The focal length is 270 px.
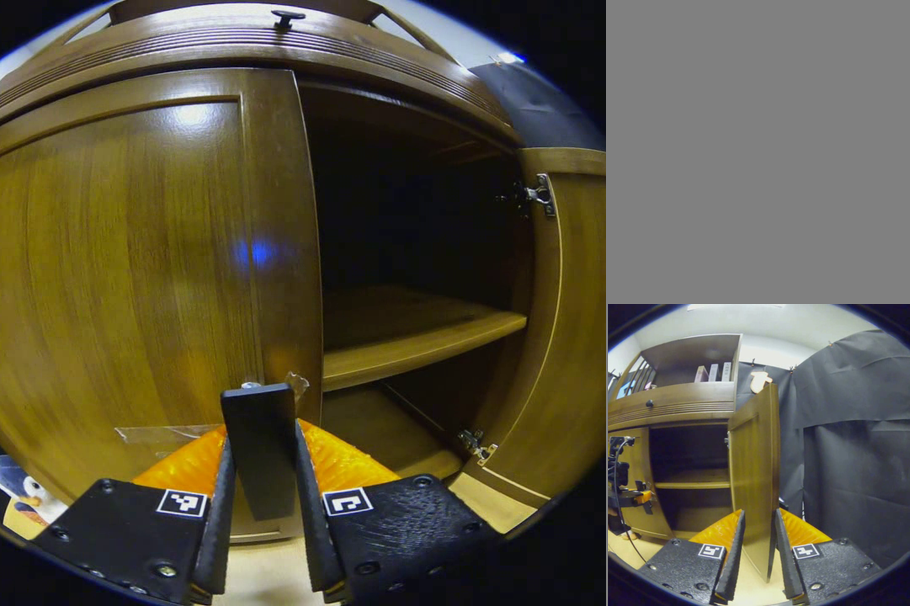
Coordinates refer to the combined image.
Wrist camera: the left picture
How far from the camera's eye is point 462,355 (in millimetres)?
331

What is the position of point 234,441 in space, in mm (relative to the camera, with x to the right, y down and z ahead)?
(-29, 70, 102)

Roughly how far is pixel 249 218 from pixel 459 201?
31.4 cm

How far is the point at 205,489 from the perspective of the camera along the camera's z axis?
0.069m

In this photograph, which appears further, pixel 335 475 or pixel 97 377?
pixel 97 377

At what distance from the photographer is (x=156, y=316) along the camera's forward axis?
11.0 centimetres

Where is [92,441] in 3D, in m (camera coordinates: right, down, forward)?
(-0.128, 0.100, 0.108)

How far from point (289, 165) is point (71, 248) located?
0.365ft

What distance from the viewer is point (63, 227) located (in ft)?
0.271

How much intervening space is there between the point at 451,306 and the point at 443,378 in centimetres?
16.5

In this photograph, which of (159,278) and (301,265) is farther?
(301,265)

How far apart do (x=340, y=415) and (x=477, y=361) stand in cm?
27.8

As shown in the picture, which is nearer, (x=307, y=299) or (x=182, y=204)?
(x=182, y=204)

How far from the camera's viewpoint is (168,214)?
0.334 ft

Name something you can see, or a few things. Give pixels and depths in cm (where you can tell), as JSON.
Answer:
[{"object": "black knob", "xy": [288, 15]}, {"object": "wooden shelf", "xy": [413, 338], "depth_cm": 19.7}, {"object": "small penguin toy", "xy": [23, 491]}]

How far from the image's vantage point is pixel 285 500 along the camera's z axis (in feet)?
0.389

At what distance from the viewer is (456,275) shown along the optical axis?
327mm

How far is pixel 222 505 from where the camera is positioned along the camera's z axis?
0.062m
